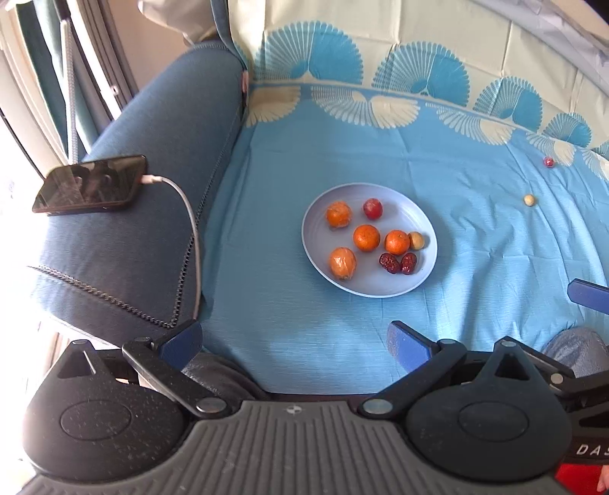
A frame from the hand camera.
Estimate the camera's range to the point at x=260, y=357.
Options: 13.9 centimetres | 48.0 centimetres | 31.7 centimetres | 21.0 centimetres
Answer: 31.7 centimetres
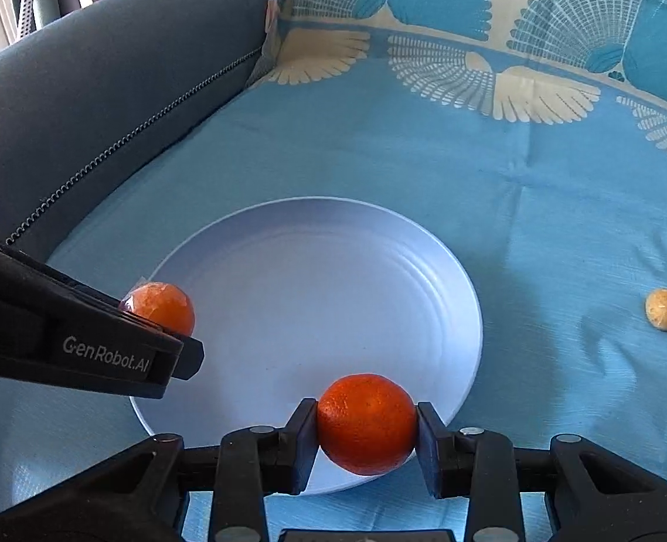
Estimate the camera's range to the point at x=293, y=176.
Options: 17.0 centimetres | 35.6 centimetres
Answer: 35.6 centimetres
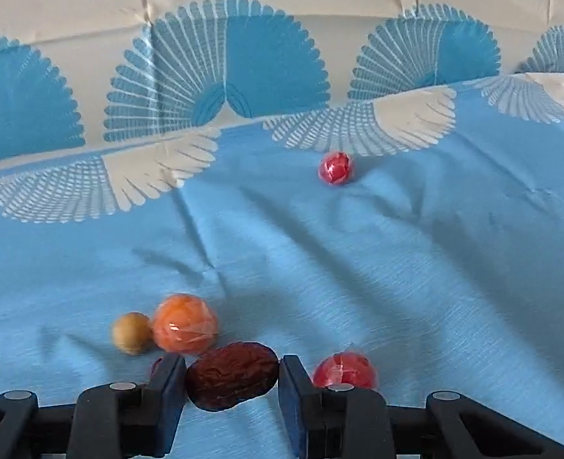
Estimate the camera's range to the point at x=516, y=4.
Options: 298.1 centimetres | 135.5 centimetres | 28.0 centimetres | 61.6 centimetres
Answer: 61.6 centimetres
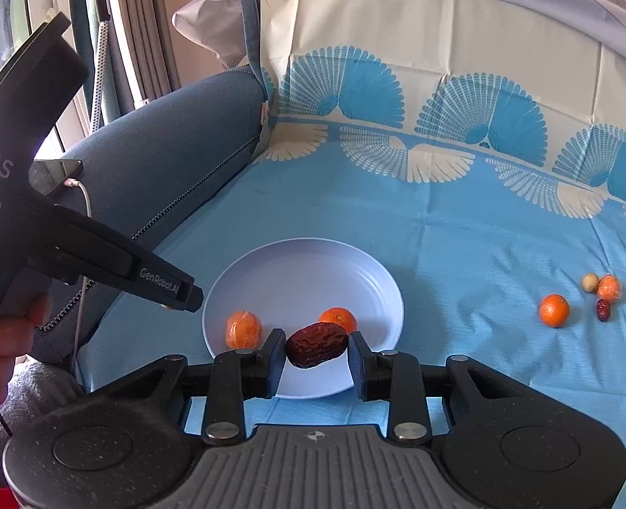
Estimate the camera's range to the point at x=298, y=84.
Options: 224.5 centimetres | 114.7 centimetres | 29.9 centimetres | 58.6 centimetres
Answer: 58.6 centimetres
